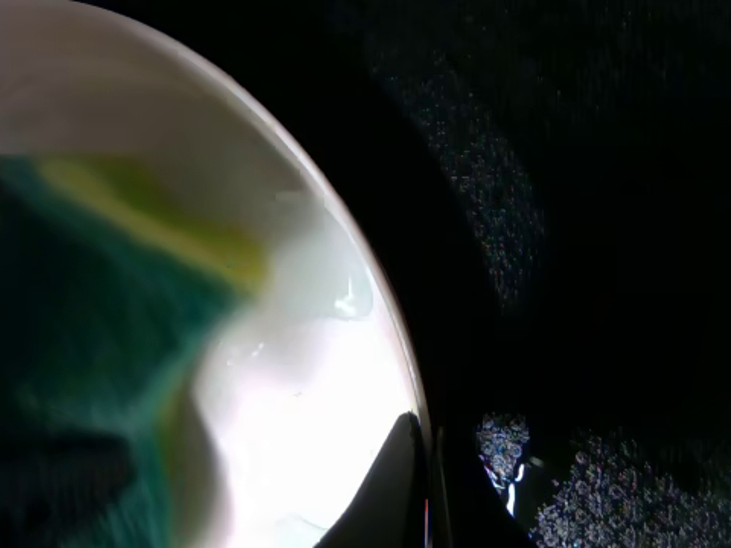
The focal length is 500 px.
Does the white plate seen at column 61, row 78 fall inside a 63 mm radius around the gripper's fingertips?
No.

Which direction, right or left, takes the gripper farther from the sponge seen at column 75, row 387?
right

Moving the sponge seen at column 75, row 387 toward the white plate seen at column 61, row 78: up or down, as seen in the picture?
up

